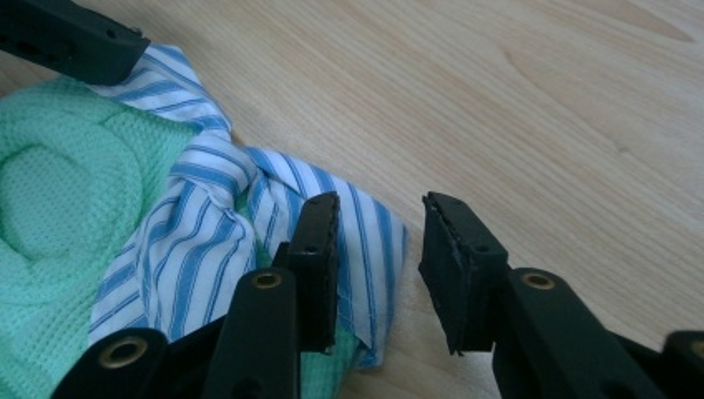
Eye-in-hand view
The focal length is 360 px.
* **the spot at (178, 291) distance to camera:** 8.5 cm
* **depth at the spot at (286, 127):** 13.9 cm
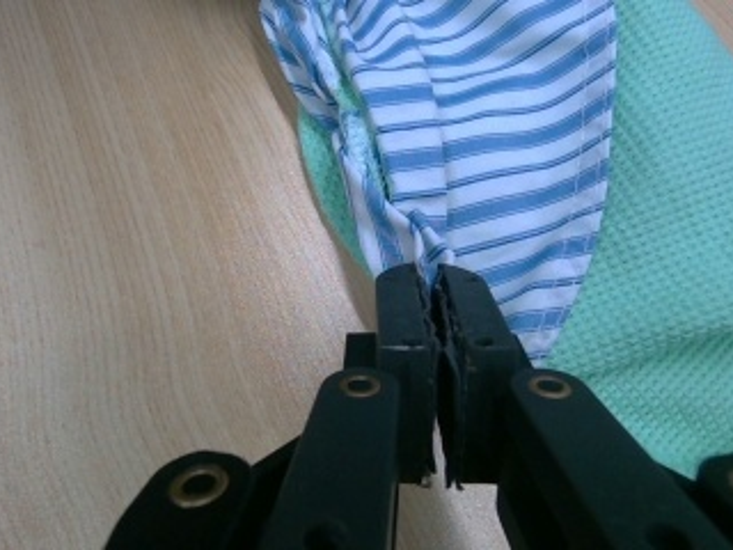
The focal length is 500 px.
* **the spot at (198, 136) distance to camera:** 13.7 cm
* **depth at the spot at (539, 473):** 5.9 cm
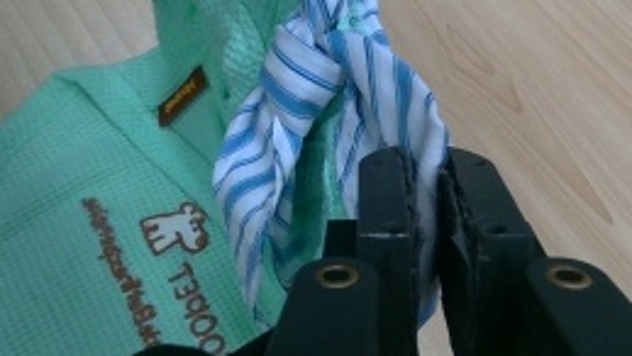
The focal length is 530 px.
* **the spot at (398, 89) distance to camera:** 9.0 cm
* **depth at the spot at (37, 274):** 20.2 cm
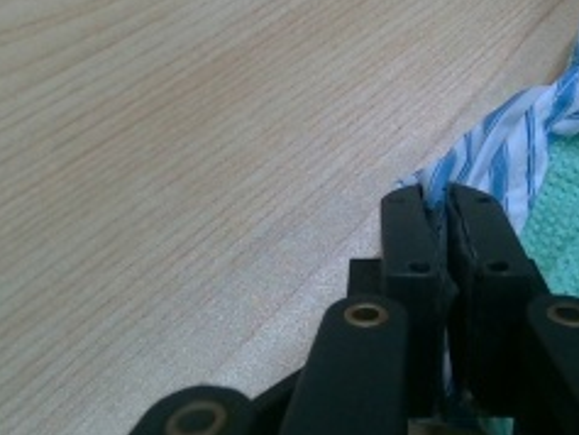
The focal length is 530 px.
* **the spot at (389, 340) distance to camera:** 6.6 cm
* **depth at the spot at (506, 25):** 13.0 cm
